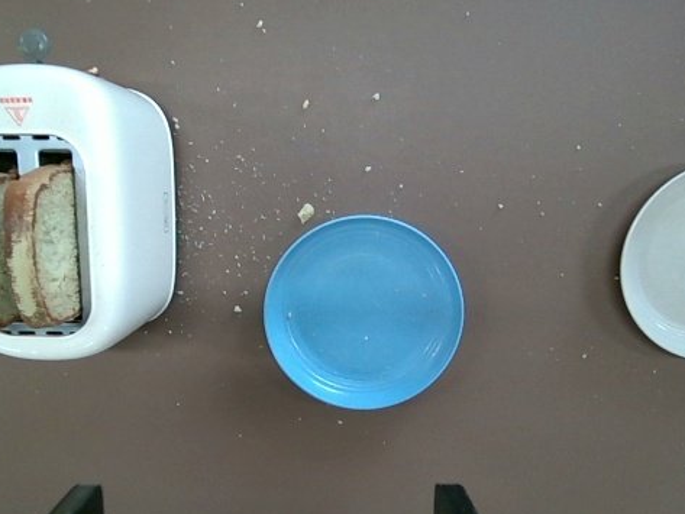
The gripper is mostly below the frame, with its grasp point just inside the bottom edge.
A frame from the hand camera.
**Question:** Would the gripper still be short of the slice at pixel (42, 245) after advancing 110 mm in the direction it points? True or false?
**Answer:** True.

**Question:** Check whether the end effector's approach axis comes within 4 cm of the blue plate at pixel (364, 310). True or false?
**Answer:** False.

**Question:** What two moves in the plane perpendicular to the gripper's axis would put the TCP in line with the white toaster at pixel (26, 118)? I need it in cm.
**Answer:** To center the white toaster at pixel (26, 118) on the tool axis, the gripper moves 19.0 cm left and 16.0 cm up.

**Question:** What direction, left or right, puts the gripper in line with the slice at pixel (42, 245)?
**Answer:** Confirmed: left.

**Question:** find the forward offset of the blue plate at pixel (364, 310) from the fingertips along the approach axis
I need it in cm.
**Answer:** 41.1 cm ahead.

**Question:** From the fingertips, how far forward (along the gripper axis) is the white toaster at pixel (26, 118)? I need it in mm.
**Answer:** The white toaster at pixel (26, 118) is 249 mm ahead.

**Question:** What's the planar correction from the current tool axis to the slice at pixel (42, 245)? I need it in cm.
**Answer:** Aligning the claw with the slice at pixel (42, 245) in the tool frame takes 16.0 cm left and 7.0 cm up.

